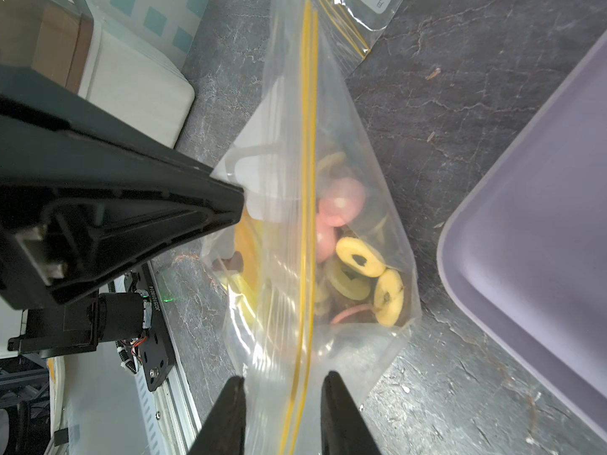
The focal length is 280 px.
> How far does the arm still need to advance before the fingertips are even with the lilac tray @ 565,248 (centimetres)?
5.6 cm
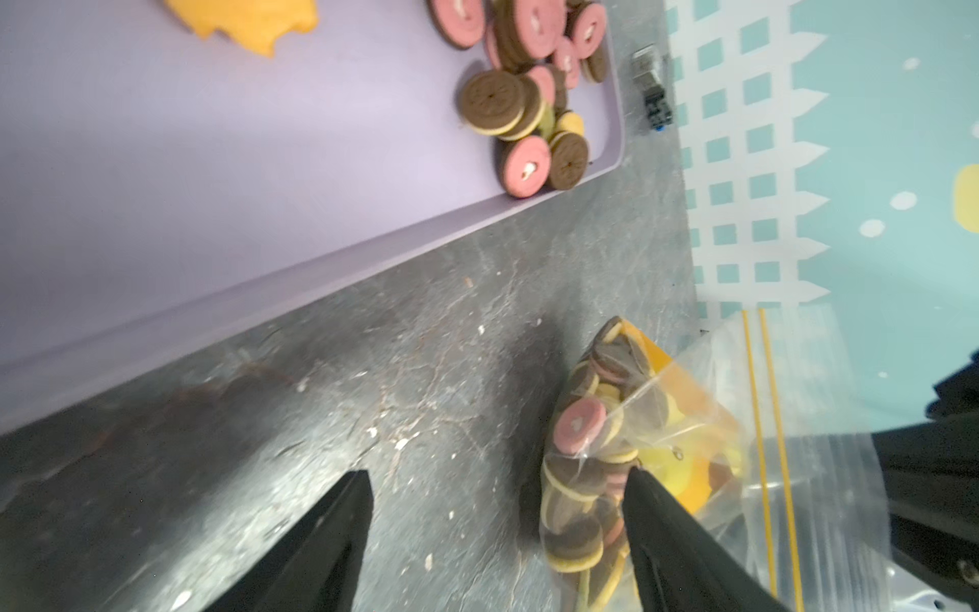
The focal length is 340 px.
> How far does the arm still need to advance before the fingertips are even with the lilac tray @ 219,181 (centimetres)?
3.9 cm
